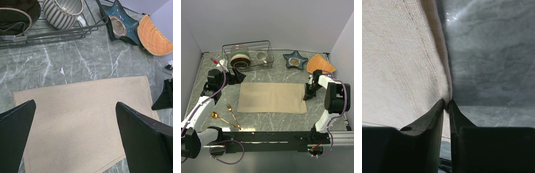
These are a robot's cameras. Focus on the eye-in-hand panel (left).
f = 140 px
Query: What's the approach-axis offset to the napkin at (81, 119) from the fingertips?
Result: about 95 millimeters
